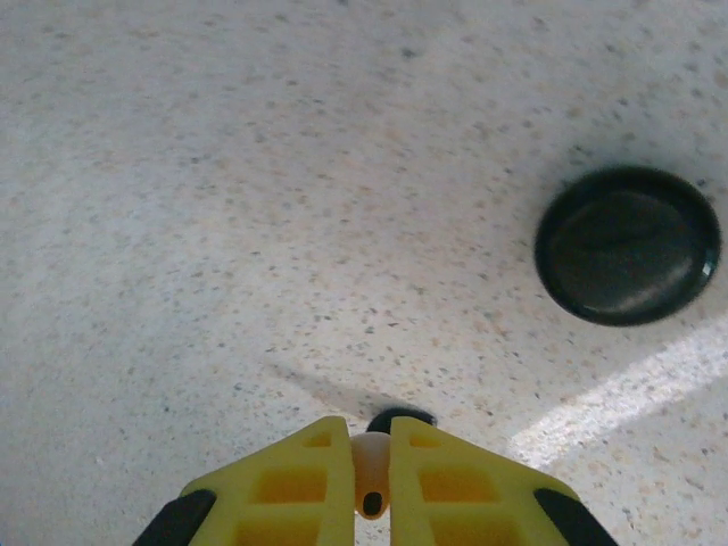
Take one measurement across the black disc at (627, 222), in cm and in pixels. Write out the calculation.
Physical size: about 4.8 cm
Edges: (627, 165), (627, 325)
Size in the image = 325 - 165 = 160 px
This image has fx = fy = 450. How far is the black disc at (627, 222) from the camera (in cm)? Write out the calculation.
Distance = focal length * physical size / size in the image = 450 * 4.8 / 160 = 13.5 cm
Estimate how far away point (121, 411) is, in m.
0.312
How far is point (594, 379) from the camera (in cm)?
16.2
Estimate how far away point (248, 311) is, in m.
0.225
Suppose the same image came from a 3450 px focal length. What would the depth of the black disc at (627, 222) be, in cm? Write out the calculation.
Distance = focal length * physical size / size in the image = 3450 * 4.8 / 160 = 103.5 cm
